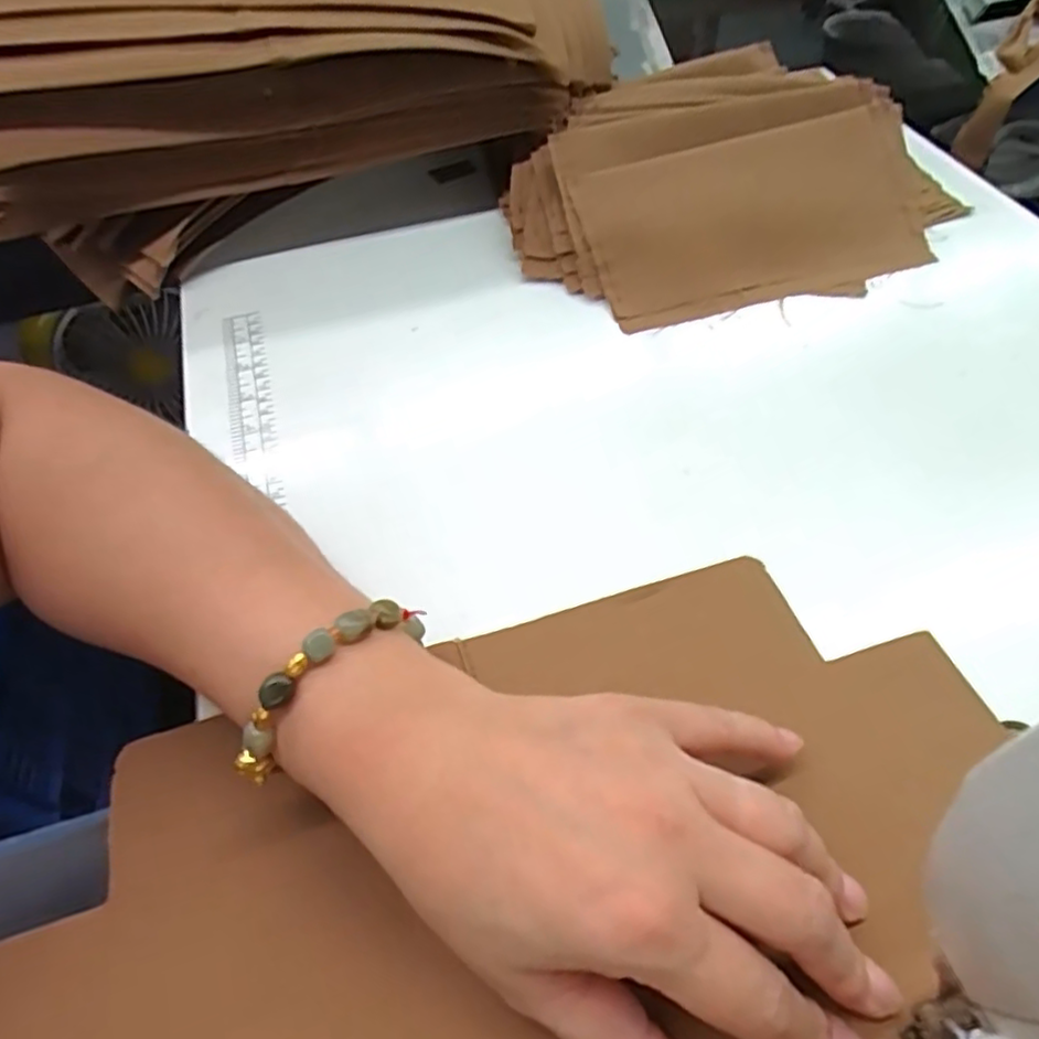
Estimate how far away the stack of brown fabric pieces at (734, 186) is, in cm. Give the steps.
Endpoints: (521, 271), (956, 200)
Physical span ~ 27.7 cm
Span in the image = sqrt((956 - 521)**2 + (271 - 200)**2) = 441 px
Focal length ~ 690 px
Depth = focal length * physical span / span in the image = 690 * 27.7 / 441 = 43.3 cm
